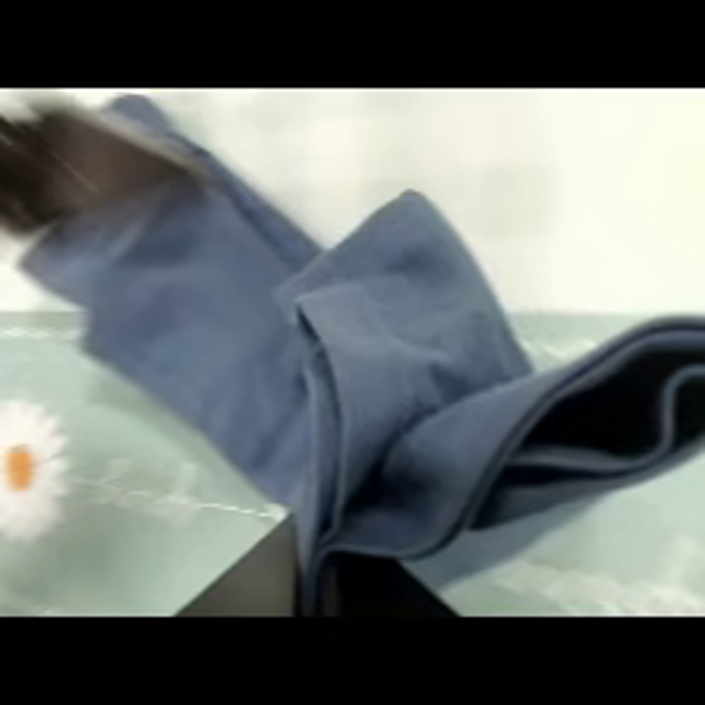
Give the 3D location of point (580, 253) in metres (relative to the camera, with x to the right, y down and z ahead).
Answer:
(0.146, -0.074, 0.384)

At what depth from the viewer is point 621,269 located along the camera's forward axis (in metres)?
0.374

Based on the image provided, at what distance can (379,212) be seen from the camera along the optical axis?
1.407 feet

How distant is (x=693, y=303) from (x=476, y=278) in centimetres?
10.7

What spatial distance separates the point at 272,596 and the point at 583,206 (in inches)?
12.55

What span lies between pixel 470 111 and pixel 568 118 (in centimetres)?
5.5

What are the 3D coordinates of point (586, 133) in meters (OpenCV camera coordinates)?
(0.148, -0.136, 0.381)

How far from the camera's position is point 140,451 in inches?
20.41

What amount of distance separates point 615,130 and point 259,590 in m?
0.336

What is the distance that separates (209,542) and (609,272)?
295 millimetres

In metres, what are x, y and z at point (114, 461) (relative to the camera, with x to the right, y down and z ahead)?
(-0.141, 0.051, 0.530)

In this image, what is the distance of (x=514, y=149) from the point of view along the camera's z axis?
0.401 metres

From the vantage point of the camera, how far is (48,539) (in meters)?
0.560

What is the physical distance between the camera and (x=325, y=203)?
465mm

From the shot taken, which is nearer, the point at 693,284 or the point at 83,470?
the point at 693,284

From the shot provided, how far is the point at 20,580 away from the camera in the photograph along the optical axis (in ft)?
1.874

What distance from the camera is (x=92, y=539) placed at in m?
0.535

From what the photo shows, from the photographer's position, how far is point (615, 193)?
0.375m
